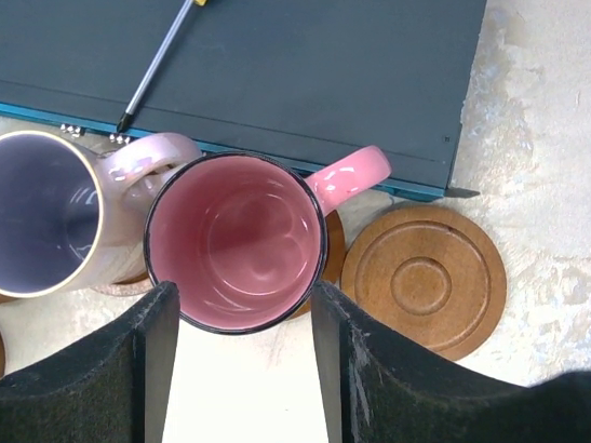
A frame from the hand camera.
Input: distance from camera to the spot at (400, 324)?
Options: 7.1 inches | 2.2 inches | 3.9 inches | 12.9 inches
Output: 12.9 inches
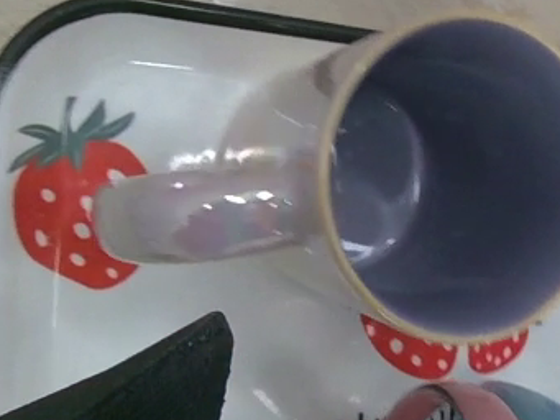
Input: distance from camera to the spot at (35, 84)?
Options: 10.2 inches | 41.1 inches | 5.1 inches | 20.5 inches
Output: 10.2 inches
